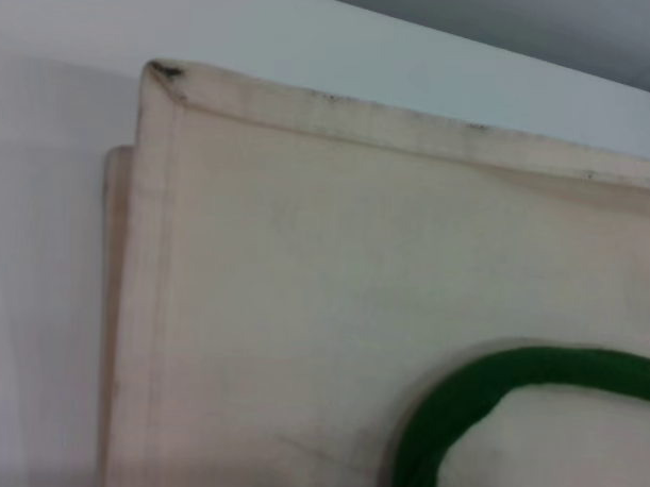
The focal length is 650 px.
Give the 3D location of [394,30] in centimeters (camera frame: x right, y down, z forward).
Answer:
(4.0, -12.3, 37.7)

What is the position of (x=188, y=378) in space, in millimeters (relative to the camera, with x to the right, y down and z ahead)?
(-53, 52, 252)

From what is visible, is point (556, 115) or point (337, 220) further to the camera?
point (556, 115)

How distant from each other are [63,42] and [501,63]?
263 mm

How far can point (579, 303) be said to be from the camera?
356 millimetres

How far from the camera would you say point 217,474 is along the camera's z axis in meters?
0.250

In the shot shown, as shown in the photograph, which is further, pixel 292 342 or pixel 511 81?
pixel 511 81

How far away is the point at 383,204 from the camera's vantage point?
0.306 meters

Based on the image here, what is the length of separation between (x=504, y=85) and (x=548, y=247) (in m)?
0.119

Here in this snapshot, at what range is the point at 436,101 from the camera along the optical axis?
0.382 metres

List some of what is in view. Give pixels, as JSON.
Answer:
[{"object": "handle", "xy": [485, 386]}]

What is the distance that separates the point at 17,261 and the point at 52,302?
20mm

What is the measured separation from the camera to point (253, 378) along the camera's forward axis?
0.864 feet

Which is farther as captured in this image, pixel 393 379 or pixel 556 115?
pixel 556 115

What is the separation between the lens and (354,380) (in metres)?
0.284

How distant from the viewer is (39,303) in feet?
0.814

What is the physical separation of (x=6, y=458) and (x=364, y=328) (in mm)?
149

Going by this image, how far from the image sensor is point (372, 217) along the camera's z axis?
0.302 m
